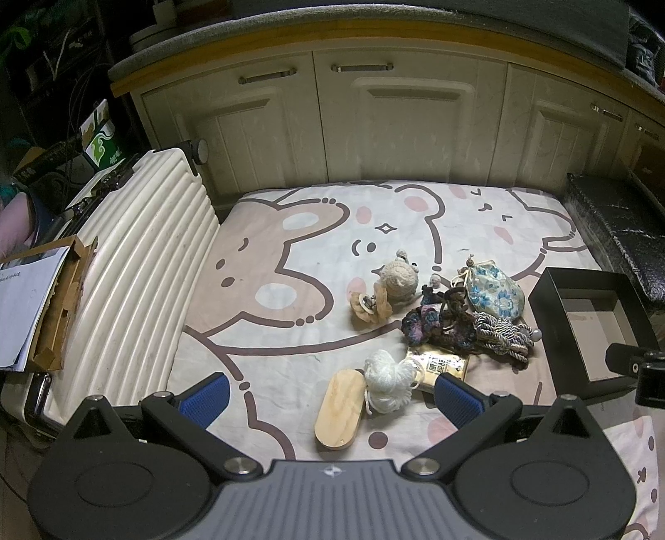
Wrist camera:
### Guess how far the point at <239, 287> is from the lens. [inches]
roughly 19.1 inches

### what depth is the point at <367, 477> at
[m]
roughly 0.059 metres

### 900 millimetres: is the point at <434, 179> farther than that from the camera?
no

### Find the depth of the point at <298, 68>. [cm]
roughly 42.5 centimetres

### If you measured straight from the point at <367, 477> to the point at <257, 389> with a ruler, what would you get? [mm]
roughly 336 millimetres

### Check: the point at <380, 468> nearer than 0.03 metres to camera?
no

